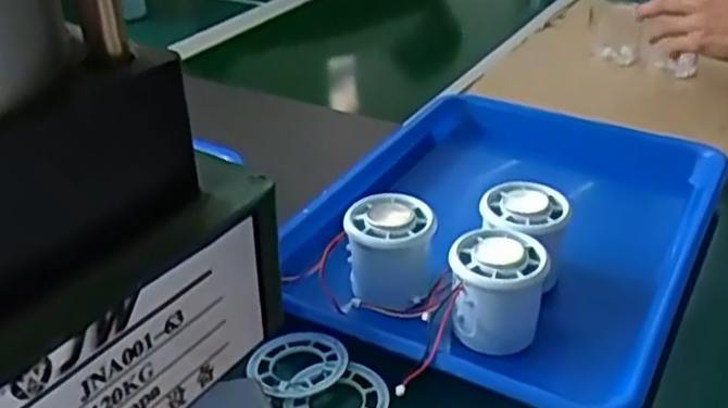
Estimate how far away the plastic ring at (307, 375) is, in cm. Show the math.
Edges: (246, 365), (348, 365)
Actual size ≈ 5.7 cm
Size in the image = 348 − 246 = 102 px
Focal length ≈ 770 px
Depth = focal length × actual size / size in the image = 770 × 5.7 / 102 = 43.0 cm
